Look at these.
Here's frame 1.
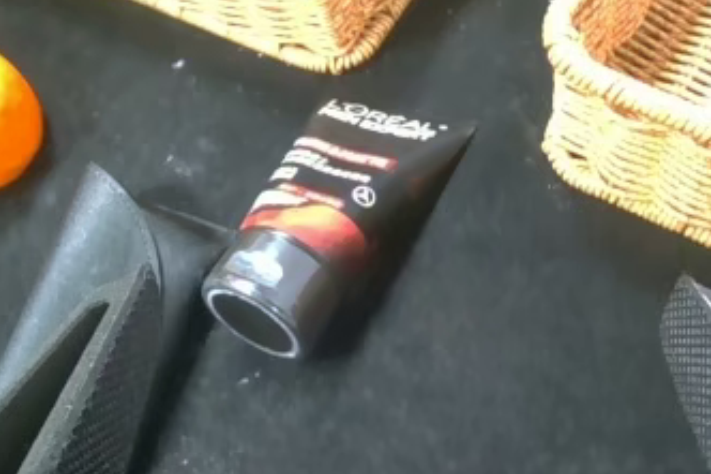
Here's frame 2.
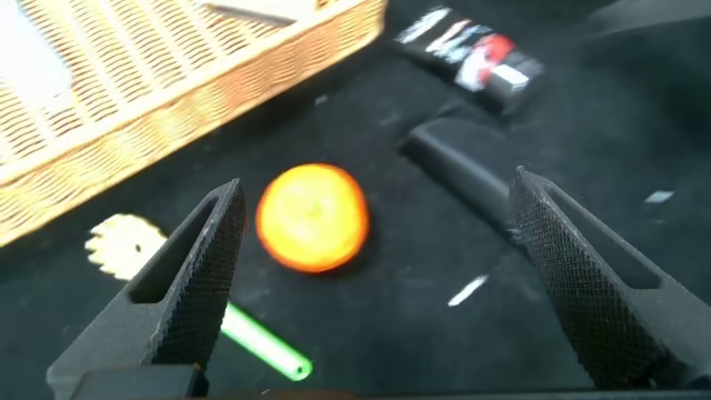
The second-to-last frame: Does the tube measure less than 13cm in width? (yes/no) yes
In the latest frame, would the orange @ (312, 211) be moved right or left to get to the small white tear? right
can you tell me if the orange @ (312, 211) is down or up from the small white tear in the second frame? up
